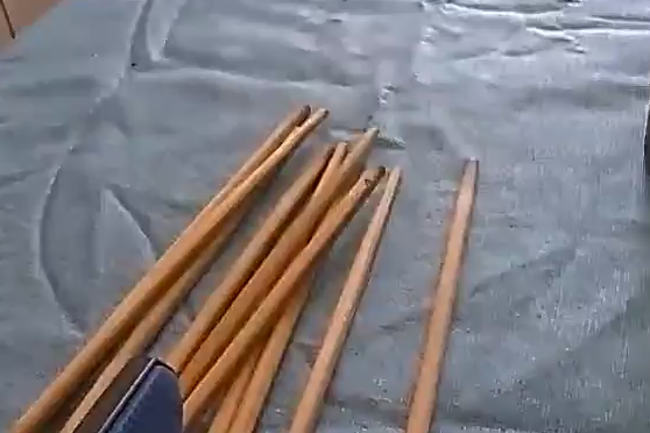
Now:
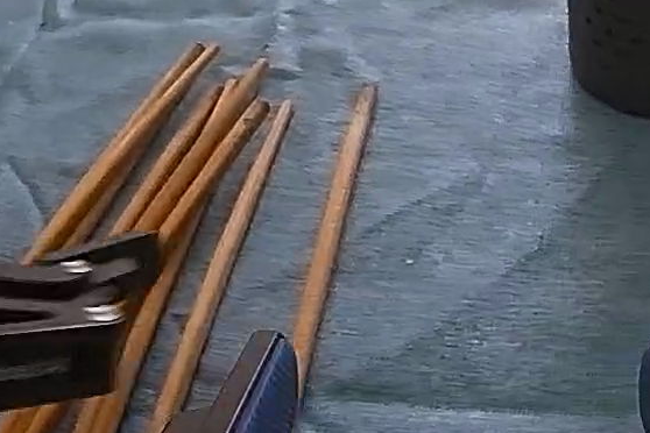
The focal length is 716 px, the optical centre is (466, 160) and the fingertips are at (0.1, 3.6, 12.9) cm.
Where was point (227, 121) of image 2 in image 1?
[344, 180]
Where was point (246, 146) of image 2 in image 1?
[363, 204]
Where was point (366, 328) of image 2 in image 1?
[482, 367]
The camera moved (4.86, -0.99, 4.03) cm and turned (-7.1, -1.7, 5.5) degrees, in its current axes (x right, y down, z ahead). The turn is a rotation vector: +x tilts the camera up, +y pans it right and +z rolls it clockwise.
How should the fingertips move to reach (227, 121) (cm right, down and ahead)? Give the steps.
Same point in image 1: (344, 180)
Lens distortion: small
Corrected for the turn = (344, 180) rotated by (7.1, 1.7, -5.5) degrees = (364, 102)
Shift in x = 364 - 227 = 137 px
Pixels from centre = 364 - 466 = -102 px
Depth = (focal length · move right - pixels from centre · move ahead) / shift = (716 · 4.86 - (-102) · 4.03) / 137 = (3479.76 - (-411.06)) / 137 = 3890.82 / 137 = 28.4 cm
Right of the camera ≈ -9.9 cm
Down from the camera ≈ -1.6 cm
Offset = (right, down, depth) - fingertips = (-9.9, -1.6, 28.4) - (0.1, 3.6, 12.9) = (-10.0, -5.2, 15.5) cm
Is that point where the fingertips would close? no
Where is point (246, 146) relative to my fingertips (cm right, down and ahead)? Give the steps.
Same point in image 1: (363, 204)
Lens distortion: small
Corrected for the turn = (363, 204) rotated by (7.1, 1.7, -5.5) degrees = (385, 124)
Shift in x = 385 - 246 = 139 px
Pixels from centre = 385 - 466 = -81 px
Depth = (focal length · move right - pixels from centre · move ahead) / shift = (716 · 4.86 - (-81) · 4.03) / 139 = (3479.76 - (-326.43)) / 139 = 3806.19 / 139 = 27.4 cm
Right of the camera ≈ -8.7 cm
Down from the camera ≈ -0.6 cm
Offset = (right, down, depth) - fingertips = (-8.7, -0.6, 27.4) - (0.1, 3.6, 12.9) = (-8.8, -4.2, 14.5) cm
Is that point where the fingertips would close? no
